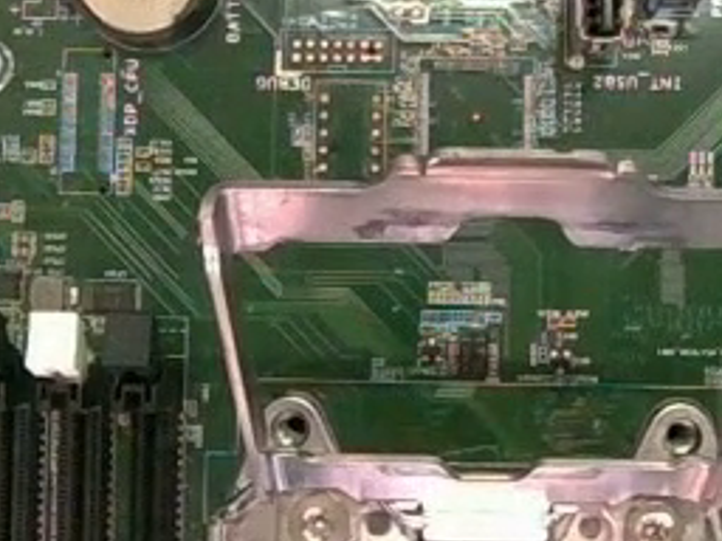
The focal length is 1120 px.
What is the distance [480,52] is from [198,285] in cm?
5.4

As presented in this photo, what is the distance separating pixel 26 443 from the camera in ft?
0.530

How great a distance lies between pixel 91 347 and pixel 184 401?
0.052ft

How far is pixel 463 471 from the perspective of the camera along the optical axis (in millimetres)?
156

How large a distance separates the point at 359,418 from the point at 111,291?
0.041 metres

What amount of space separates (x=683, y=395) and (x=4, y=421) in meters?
0.097

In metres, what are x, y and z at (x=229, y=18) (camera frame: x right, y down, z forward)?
(-0.019, -0.037, 0.166)

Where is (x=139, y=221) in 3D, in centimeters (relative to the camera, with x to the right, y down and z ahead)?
(-3.2, -0.7, 16.6)

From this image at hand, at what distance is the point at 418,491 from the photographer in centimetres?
15.3

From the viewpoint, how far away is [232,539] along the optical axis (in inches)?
6.34

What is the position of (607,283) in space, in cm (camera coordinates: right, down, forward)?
(3.6, 0.2, 16.1)

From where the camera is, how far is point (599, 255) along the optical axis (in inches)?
6.36

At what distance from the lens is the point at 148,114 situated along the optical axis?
0.167m

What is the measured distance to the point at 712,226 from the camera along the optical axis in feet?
0.523

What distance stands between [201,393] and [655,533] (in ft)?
0.222

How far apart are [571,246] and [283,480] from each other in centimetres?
5.3

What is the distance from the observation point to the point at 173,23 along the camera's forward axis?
0.528ft

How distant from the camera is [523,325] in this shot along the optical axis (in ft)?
0.531
